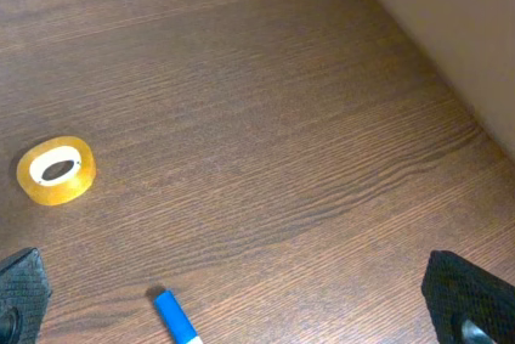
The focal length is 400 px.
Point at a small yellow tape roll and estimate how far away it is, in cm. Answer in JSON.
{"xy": [54, 191], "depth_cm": 31.1}
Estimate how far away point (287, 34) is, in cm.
46.7
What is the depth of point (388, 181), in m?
0.39
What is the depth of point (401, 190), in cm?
38.3
